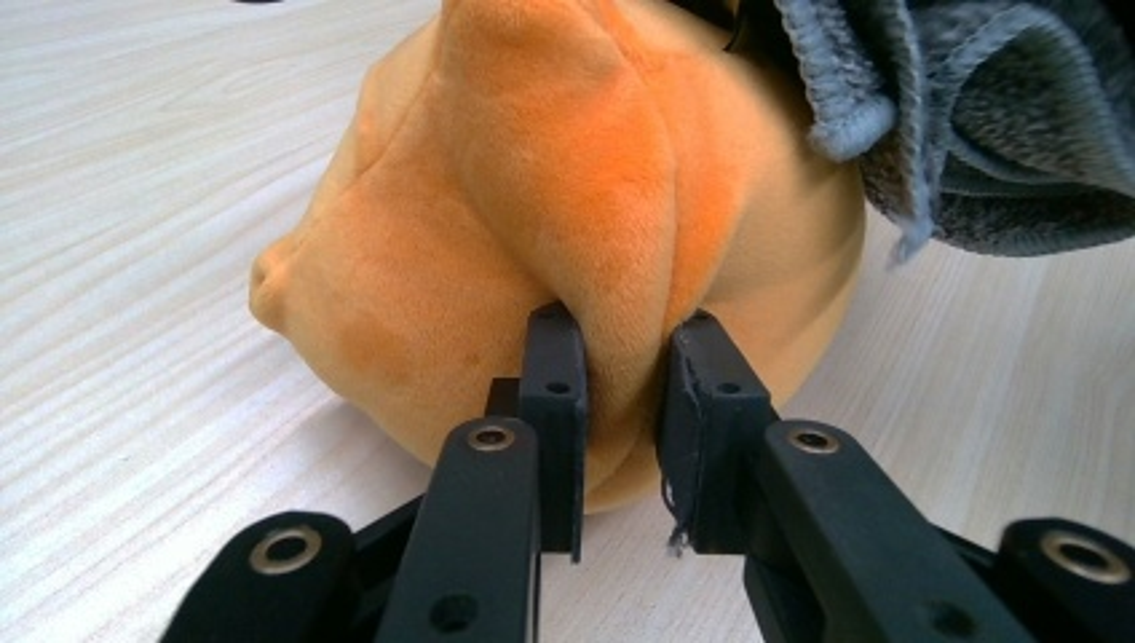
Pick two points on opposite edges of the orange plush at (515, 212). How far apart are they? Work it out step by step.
Real size ≈ 11.8 cm
Edge pixels: (354, 118), (802, 381)
Size in pixels = sqrt((802 - 354)^2 + (381 - 118)^2) = 519 px
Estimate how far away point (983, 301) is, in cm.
24.3
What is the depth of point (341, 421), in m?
0.17
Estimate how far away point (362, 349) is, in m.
0.12
